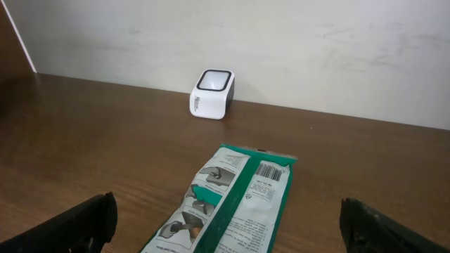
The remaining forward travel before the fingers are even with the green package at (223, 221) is 13.0 centimeters.
